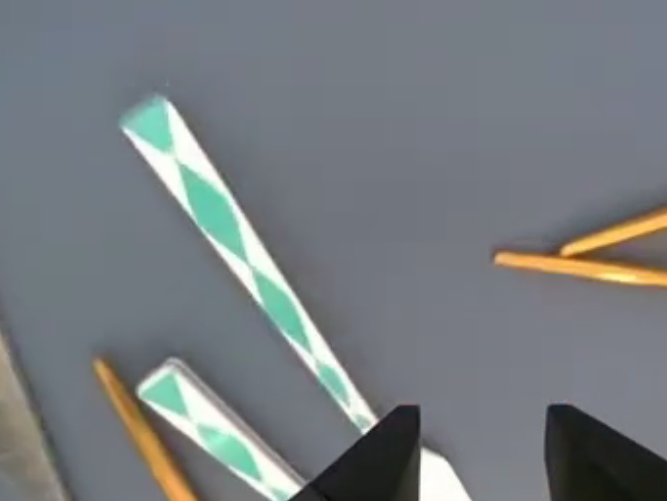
1. Which way is the green-and-white checked utensil at column 251, row 265 from the hand, and how far along each of the hand's axes?
[A] 64 millimeters left / 4 millimeters up / 94 millimeters forward [B] 64 millimeters right / 4 millimeters up / 94 millimeters forward
A
